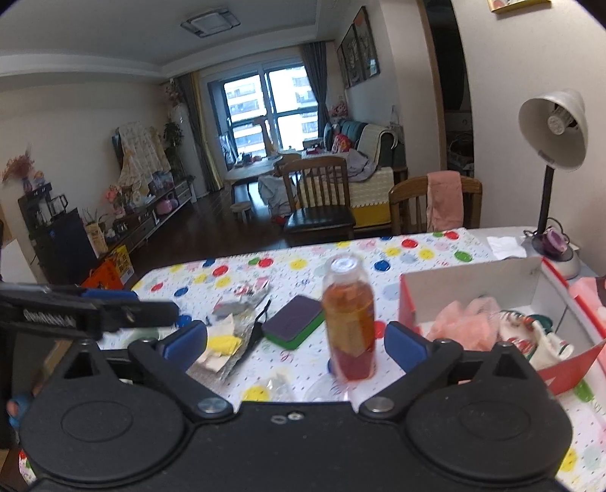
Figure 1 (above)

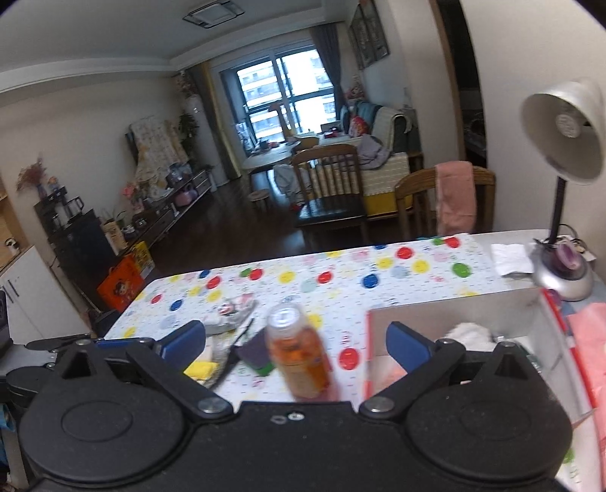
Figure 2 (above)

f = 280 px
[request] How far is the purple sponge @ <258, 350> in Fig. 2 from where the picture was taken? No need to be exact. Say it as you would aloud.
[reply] Forty-five centimetres.
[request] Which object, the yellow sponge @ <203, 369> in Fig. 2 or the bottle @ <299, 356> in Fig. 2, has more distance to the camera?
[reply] The yellow sponge.
